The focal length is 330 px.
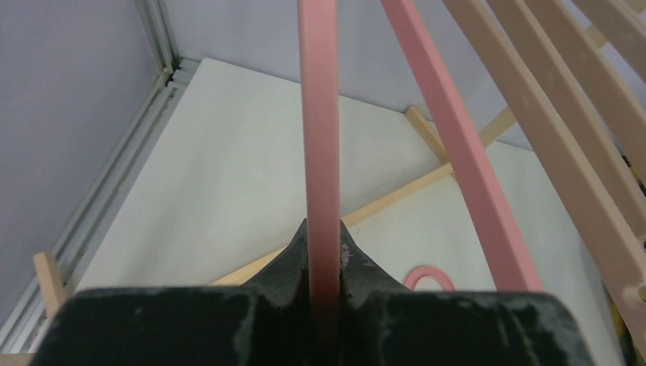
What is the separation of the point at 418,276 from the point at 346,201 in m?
0.153

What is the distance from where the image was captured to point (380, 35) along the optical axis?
496 mm

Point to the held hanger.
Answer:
(320, 137)

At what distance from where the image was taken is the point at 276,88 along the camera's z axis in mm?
592

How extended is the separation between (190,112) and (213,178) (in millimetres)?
130

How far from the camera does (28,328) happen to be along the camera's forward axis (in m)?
0.382

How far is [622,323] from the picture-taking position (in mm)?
499

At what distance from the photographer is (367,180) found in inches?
21.31

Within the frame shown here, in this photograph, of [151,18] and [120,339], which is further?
[151,18]

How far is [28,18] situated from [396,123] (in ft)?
1.685

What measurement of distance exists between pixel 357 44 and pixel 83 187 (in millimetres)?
461

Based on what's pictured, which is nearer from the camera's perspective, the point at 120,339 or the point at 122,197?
the point at 120,339

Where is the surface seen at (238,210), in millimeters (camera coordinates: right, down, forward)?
(-129, 39, 476)

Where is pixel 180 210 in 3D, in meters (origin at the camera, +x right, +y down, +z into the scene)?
(-0.207, 0.037, 0.461)

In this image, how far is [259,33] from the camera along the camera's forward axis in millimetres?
535

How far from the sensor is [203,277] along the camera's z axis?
42.6cm

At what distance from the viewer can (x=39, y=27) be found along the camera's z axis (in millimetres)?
345
